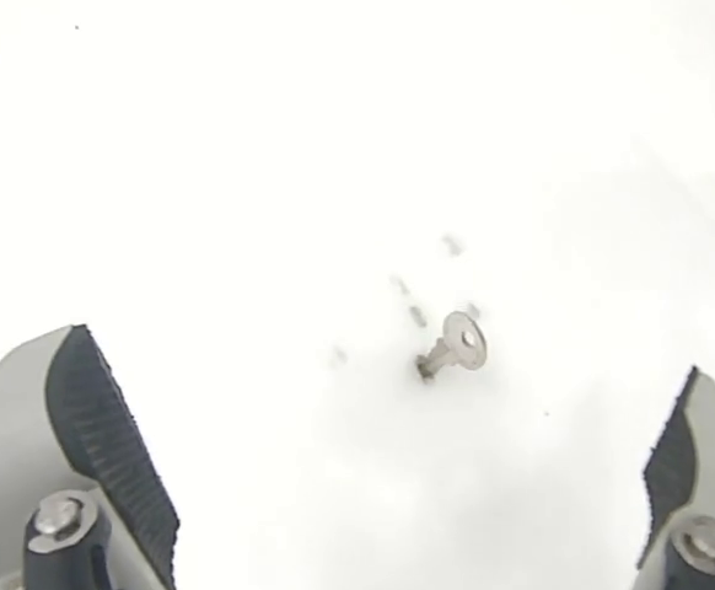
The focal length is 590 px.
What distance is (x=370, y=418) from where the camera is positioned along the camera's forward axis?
0.204 m

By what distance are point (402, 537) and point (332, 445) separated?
4.0 cm

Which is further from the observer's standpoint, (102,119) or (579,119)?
(102,119)

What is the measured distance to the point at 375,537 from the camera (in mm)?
192

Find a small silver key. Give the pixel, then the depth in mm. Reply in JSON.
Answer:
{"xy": [453, 346], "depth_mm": 194}

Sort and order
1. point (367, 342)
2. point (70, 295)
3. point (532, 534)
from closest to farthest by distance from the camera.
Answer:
point (532, 534) < point (367, 342) < point (70, 295)

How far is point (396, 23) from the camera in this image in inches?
9.79

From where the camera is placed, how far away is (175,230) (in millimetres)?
250

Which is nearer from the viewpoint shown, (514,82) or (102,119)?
(514,82)

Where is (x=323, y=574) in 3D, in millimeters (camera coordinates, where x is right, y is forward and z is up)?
(-12, 193, -95)

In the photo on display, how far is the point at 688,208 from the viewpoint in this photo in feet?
0.636

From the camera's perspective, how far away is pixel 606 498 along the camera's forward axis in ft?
0.577

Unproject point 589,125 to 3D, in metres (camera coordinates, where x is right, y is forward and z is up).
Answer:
(0.084, 0.212, 0.061)

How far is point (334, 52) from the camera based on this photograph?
9.96 inches

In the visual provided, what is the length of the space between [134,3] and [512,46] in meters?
0.181

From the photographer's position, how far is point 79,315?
0.252m

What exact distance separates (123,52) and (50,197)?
7.5 cm

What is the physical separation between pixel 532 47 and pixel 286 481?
18.6 centimetres
